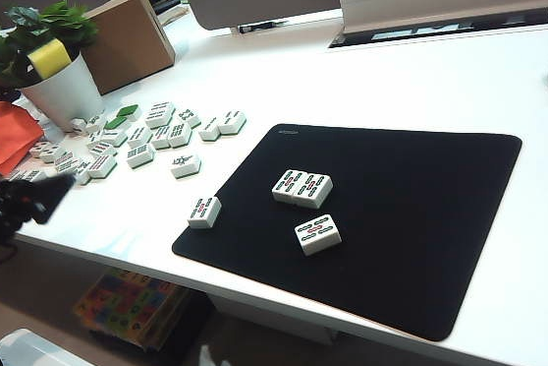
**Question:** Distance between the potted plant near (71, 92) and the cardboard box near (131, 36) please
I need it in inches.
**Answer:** 8.1

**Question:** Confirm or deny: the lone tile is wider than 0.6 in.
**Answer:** Yes.

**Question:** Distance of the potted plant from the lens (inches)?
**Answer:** 39.9

